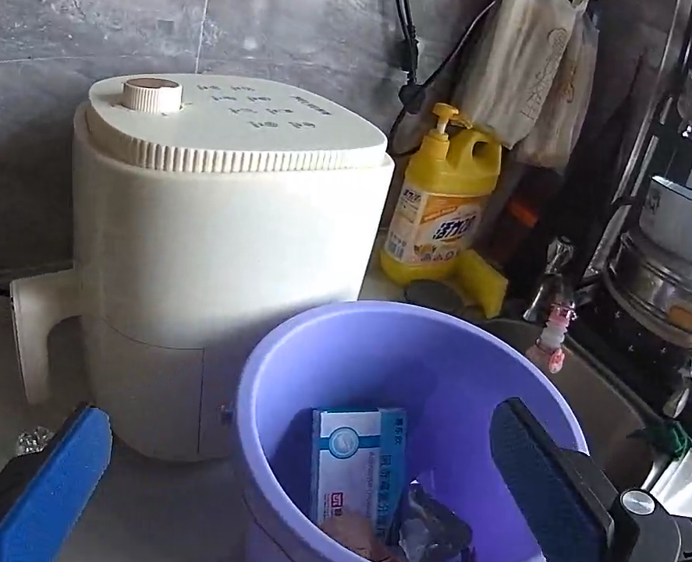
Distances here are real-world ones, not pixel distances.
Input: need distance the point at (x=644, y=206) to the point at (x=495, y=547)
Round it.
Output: 58 centimeters.
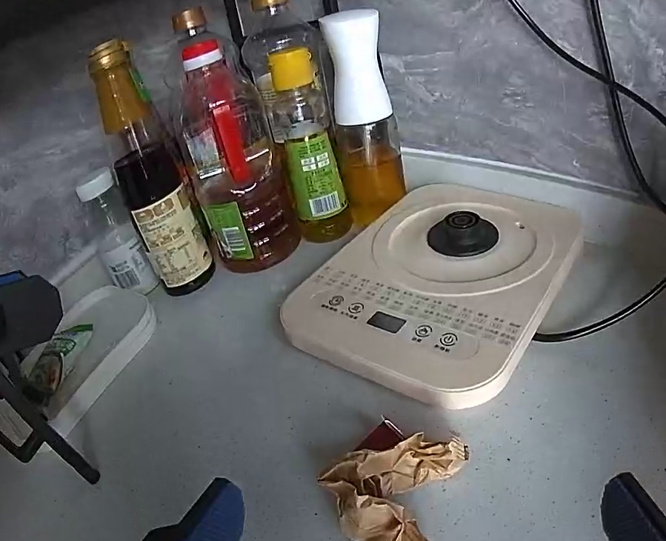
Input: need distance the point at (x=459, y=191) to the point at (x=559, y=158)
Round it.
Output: 10 centimeters.
